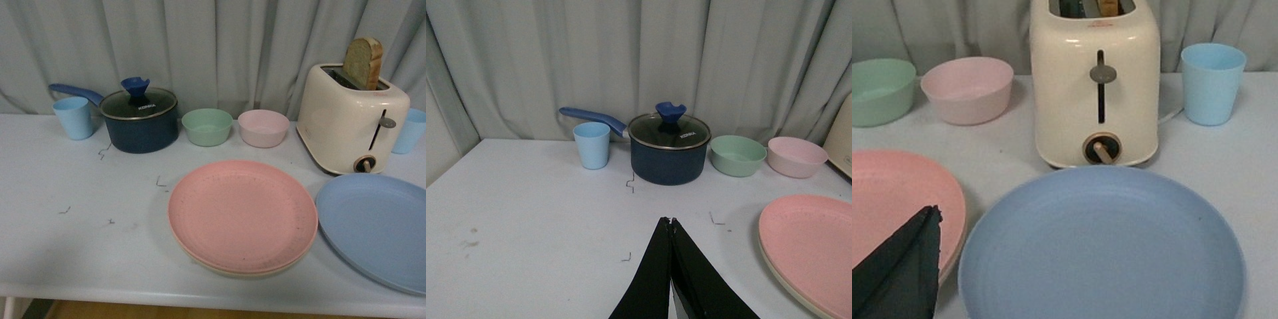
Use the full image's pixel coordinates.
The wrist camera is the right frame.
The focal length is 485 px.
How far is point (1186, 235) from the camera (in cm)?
42.5
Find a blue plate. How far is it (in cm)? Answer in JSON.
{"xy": [1102, 272], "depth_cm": 39.7}
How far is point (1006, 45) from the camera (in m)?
0.673
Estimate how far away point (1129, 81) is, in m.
0.461
